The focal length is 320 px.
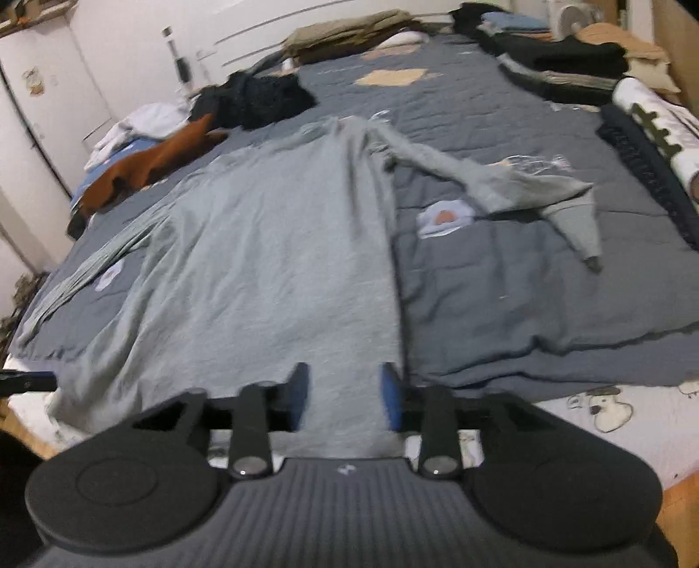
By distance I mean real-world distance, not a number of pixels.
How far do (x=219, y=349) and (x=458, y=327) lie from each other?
0.741ft

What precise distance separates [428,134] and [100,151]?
51.97 inches

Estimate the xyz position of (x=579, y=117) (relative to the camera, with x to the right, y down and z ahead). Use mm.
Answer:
(461, -348, 448)

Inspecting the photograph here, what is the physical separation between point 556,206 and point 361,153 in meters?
0.307

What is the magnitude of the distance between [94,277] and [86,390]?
28.7 cm

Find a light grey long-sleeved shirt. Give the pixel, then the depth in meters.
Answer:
(280, 280), 0.336 meters

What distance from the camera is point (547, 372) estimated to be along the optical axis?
0.223 metres

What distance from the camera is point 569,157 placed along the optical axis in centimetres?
36.8

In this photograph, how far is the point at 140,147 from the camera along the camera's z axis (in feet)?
3.298

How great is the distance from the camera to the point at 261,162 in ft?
1.813

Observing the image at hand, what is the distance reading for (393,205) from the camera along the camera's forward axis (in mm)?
383

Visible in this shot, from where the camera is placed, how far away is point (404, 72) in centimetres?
83.9

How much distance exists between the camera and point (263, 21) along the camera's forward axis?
1.323 meters

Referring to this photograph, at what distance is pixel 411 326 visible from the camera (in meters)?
0.283

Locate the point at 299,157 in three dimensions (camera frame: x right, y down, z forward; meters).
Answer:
(-0.080, -0.236, 0.527)

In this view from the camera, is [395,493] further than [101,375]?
No

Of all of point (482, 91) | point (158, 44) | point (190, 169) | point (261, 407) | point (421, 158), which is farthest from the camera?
point (158, 44)

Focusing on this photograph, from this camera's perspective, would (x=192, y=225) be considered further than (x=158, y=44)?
No

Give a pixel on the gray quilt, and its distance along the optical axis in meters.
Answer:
[524, 306], 0.253 meters
